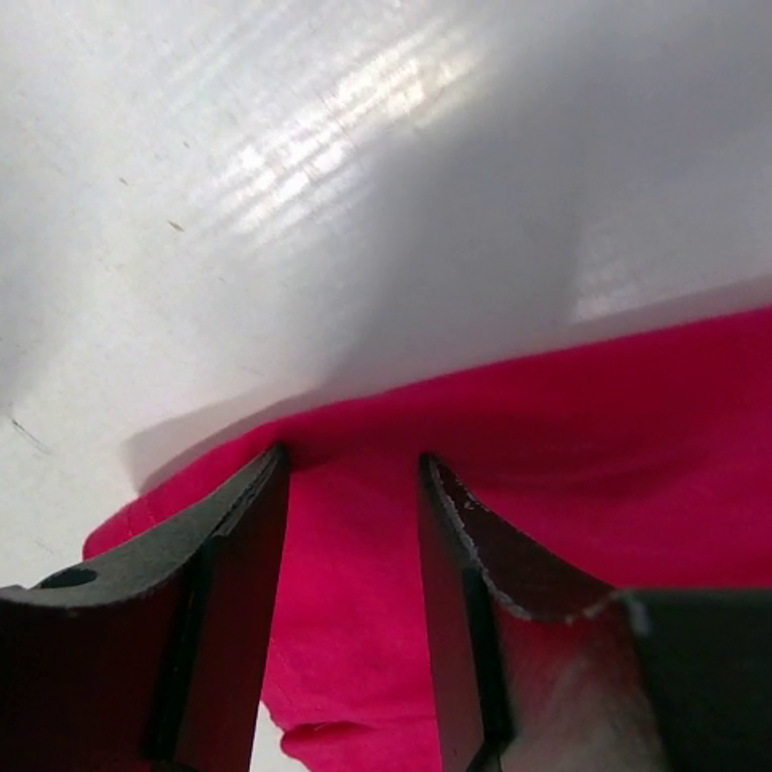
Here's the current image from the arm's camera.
the crimson cloth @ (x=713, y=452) left or right of hand - right
